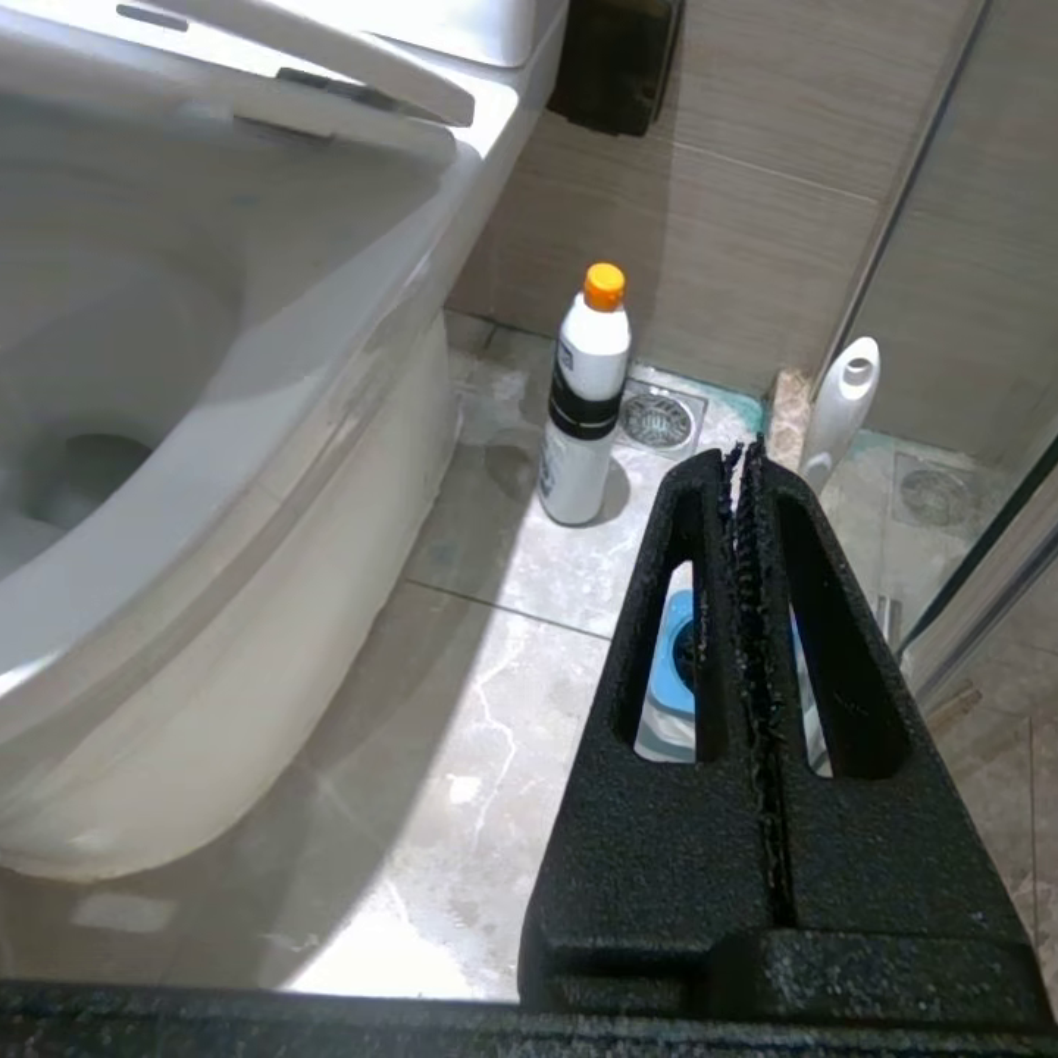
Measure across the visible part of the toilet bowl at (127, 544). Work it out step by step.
Physical span ≈ 48.9 cm
Edge pixels: (127, 115), (127, 872)
Span in the image = 872 - 115 = 757 px
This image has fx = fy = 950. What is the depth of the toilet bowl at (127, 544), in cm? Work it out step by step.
Distance from the camera = focal length × physical span / span in the image = 950 × 48.9 / 757 = 61.4 cm
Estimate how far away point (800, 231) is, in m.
0.916
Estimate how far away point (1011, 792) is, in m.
0.832
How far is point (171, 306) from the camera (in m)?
0.582
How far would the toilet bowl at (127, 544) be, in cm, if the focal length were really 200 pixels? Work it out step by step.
Distance from the camera = focal length × physical span / span in the image = 200 × 48.9 / 757 = 12.9 cm
